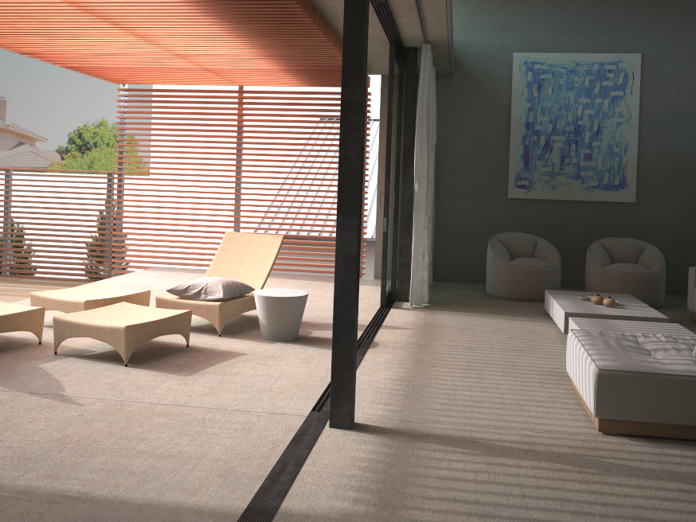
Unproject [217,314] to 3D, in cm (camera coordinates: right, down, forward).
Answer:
(-112, 46, 613)

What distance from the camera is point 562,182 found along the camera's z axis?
31.9 feet

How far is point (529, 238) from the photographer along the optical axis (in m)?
9.18

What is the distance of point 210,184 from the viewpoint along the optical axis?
1948 cm

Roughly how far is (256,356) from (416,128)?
336cm

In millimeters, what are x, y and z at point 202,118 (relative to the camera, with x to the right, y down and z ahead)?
(-2205, -2153, 10536)

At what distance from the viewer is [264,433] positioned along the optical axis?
388 centimetres

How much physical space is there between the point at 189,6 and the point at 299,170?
33.3 ft

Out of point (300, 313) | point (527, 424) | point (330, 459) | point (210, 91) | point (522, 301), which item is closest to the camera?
point (330, 459)

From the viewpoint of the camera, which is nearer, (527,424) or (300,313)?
(527,424)

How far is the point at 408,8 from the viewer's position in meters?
6.18

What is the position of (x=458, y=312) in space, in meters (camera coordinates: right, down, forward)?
(1.19, 0.55, 7.67)

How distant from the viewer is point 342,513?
2.94 m

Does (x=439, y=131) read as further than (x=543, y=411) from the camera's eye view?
Yes

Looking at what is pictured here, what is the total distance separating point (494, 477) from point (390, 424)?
803 millimetres

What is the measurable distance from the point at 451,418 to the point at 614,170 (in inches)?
260

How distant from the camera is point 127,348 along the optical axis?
16.7ft

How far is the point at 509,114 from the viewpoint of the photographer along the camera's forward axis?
32.1 ft

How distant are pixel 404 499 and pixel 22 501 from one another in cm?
157

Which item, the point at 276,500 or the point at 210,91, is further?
the point at 210,91

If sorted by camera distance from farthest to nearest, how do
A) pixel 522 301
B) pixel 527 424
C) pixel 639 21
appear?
pixel 639 21
pixel 522 301
pixel 527 424

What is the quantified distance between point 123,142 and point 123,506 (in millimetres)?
8703

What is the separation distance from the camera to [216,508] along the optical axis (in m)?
2.99
